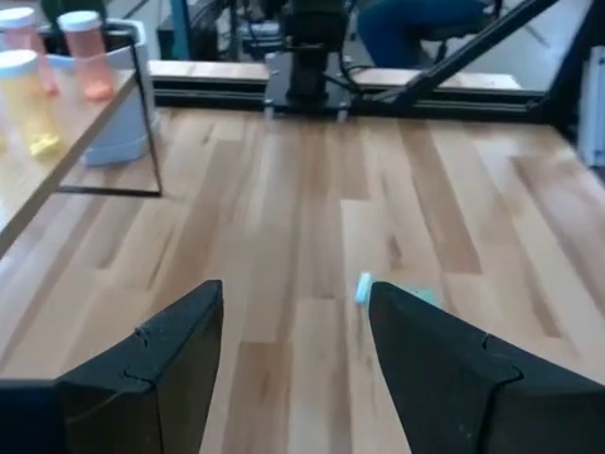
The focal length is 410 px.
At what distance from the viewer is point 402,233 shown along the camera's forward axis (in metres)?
0.435

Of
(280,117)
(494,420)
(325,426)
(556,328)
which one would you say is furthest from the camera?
(280,117)

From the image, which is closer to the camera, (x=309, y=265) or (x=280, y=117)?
(x=309, y=265)

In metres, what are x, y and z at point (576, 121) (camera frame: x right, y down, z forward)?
(0.381, -0.147, 0.602)

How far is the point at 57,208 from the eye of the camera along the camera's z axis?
16.98 inches

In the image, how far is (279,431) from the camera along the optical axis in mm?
278

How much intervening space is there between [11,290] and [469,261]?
0.431m

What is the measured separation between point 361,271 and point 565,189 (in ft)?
0.966

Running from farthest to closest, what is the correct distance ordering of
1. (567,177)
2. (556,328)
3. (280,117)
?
(280,117) > (567,177) > (556,328)

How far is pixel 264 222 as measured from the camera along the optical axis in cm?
43.5

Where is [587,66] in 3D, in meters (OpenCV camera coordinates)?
(0.370, -0.209, 0.562)

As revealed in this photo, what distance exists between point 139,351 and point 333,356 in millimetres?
278

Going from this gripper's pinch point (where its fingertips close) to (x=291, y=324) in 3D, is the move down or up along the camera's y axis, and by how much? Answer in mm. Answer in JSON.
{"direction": "down", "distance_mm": 62}

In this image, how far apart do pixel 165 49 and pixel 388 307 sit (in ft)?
6.787

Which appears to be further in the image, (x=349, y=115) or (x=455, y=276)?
(x=349, y=115)

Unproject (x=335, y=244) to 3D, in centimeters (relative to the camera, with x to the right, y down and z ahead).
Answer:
(3.3, 1.7, 41.7)

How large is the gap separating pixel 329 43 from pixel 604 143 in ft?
1.242

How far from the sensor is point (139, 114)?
478 millimetres

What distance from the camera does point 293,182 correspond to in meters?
0.490

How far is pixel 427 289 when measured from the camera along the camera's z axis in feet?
1.246

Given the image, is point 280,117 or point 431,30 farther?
point 431,30

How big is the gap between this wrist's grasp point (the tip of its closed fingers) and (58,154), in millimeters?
230

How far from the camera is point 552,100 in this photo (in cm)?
60.5

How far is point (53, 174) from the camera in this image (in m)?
0.246

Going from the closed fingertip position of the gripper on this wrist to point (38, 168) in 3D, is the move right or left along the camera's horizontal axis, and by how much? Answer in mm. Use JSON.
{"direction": "left", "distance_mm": 168}

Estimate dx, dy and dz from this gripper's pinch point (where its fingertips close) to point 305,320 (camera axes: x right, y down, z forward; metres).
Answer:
(0.001, 0.060, 0.238)

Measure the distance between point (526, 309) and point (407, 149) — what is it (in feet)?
0.861
